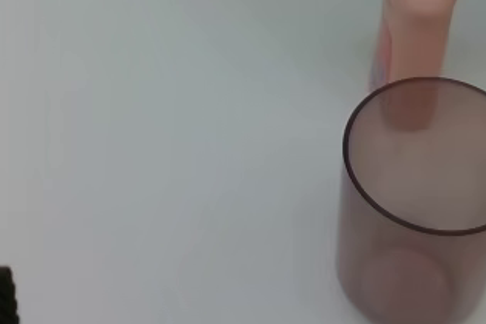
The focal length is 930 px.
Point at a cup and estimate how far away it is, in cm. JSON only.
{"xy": [435, 202], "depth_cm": 37.8}
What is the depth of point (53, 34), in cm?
51.3
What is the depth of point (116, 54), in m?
0.51
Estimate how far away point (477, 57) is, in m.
0.51
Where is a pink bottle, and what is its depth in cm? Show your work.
Pixel: (418, 17)
Edge pixels: (383, 0), (452, 10)
Apparent span = √((452 − 383)² + (10 − 0)²) = 70 px
True span ≈ 3.0 cm
Depth = focal length × true span ÷ apparent span = 930 × 3.0 ÷ 70 = 39.9 cm
